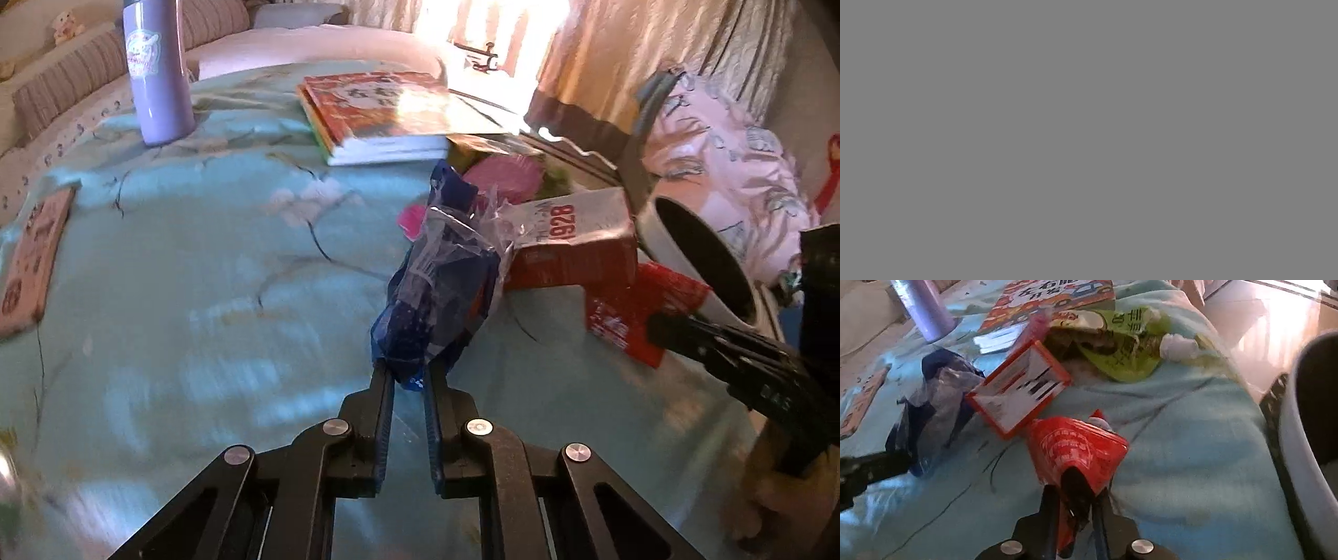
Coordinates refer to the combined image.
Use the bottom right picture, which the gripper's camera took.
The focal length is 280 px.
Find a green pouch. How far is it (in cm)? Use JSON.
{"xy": [1121, 344], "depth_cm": 21.6}
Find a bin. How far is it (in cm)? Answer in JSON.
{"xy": [1307, 473], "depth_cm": 8.7}
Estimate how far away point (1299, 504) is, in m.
0.09
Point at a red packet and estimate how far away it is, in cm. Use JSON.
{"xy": [1078, 453], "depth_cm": 10.9}
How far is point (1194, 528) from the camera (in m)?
0.12
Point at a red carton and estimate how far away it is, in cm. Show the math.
Pixel: (1019, 394)
Edges: (986, 421), (1054, 357)
Apparent size = sqrt((1054 - 986)^2 + (421 - 357)^2) = 93 px
Actual size ≈ 6.0 cm
Depth = focal length * actual size / apparent size = 280 * 6.0 / 93 = 18.1 cm
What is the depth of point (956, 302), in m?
0.58
